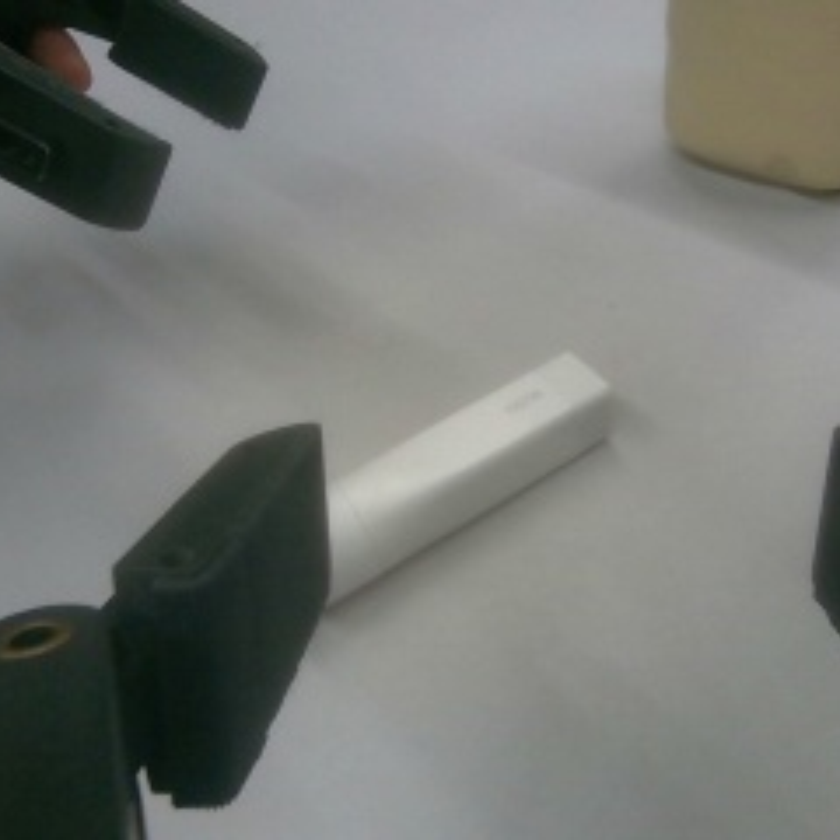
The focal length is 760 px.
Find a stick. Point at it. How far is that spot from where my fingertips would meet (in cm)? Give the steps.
Where the fingertips would meet: pixel (563, 464), depth: about 11.2 cm
Stick: pixel (463, 470), depth: about 17.7 cm
Forward = object depth - fingertip depth = 17.7 - 11.2 = 6.5 cm
Right of the fingertips: about -1.8 cm
Down from the fingertips: about 0.5 cm
Total distance = sqrt(forward^2 + right^2 + down^2) = sqrt(6.5^2 + (-1.8)^2 + 0.5^2) = 6.8 cm
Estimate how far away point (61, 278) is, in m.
0.280
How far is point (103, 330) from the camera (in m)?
0.258
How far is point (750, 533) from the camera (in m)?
0.182
